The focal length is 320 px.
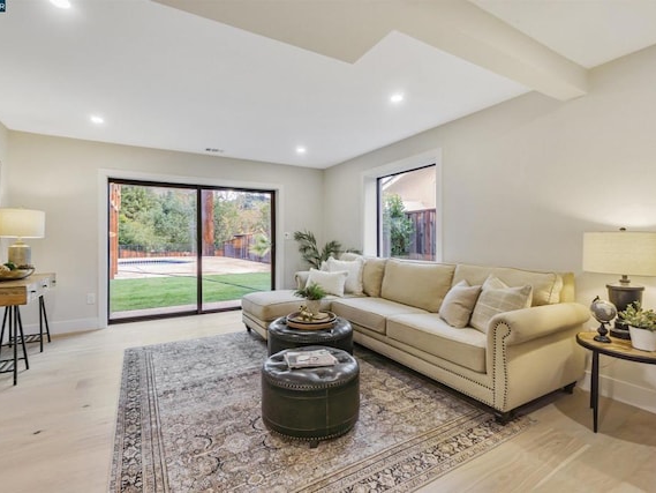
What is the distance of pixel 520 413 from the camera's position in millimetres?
2183

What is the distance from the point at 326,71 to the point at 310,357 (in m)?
2.10

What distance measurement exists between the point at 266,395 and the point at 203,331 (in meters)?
2.46

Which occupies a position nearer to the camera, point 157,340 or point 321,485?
point 321,485

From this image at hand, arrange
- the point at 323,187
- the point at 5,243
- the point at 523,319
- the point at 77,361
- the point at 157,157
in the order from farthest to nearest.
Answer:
the point at 323,187, the point at 157,157, the point at 5,243, the point at 77,361, the point at 523,319

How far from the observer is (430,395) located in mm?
2432

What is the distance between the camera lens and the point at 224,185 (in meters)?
5.14

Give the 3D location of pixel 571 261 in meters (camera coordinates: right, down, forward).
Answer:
(1.97, 0.12, 2.63)

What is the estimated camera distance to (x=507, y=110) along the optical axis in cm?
306

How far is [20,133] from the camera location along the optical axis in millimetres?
3797

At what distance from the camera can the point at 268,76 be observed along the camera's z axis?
257cm

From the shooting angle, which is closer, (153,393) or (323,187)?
(153,393)

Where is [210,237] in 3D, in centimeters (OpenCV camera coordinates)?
(-186, -15, 508)

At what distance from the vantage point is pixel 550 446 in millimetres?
1851

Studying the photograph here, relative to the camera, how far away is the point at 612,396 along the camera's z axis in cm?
242

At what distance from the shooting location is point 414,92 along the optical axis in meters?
2.86

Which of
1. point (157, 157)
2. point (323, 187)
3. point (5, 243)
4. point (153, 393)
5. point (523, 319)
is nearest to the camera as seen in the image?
point (523, 319)

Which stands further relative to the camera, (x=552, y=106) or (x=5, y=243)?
(x=5, y=243)

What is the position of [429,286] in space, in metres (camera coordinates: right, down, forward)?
(1.03, 0.41, 3.28)

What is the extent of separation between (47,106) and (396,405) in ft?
13.5

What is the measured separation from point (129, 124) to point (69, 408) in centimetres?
284

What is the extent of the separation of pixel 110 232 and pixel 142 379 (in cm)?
265

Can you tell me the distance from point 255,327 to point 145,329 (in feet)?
5.43
